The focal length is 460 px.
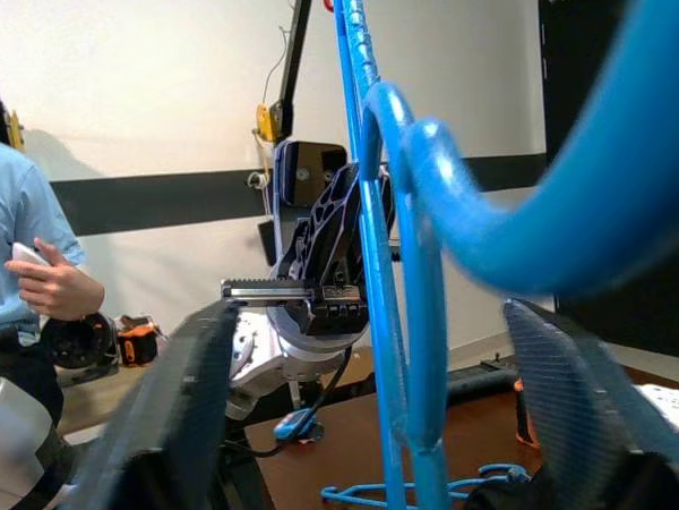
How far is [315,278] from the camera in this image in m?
0.240

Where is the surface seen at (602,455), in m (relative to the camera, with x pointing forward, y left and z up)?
(0.072, -0.041, -0.031)

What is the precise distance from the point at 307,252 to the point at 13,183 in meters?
0.930

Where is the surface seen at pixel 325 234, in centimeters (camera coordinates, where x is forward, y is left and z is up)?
(21.9, 0.7, 1.0)

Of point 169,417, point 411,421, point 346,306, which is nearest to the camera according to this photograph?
point 169,417

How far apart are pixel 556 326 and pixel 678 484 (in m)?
0.032

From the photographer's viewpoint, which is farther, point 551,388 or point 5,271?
point 5,271

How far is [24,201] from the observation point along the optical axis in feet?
2.981

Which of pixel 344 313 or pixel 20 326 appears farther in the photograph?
pixel 20 326

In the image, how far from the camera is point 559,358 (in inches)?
3.42

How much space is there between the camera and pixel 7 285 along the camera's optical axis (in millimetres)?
889

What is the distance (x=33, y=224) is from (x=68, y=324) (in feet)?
0.722

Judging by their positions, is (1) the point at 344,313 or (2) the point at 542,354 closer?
(2) the point at 542,354

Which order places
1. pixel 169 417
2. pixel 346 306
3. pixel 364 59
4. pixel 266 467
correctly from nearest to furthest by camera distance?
1. pixel 169 417
2. pixel 364 59
3. pixel 346 306
4. pixel 266 467

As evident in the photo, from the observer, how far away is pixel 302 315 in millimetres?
246

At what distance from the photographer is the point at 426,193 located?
78 mm

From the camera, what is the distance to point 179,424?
7.1 cm

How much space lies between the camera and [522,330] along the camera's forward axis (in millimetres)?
100

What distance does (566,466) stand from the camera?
3.23 inches

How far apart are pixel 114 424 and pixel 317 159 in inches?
9.96

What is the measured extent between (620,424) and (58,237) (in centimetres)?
107.2

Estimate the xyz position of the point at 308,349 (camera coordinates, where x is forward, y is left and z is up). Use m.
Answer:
(0.287, 0.020, -0.059)

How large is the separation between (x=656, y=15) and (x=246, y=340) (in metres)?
0.301
